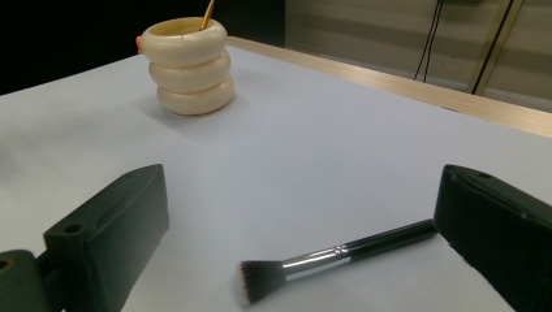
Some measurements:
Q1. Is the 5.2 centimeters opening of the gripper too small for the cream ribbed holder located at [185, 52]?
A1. yep

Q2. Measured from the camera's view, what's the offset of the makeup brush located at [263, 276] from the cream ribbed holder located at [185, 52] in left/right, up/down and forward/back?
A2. 9.0 centimeters to the right, then 18.7 centimeters down, then 13.2 centimeters back

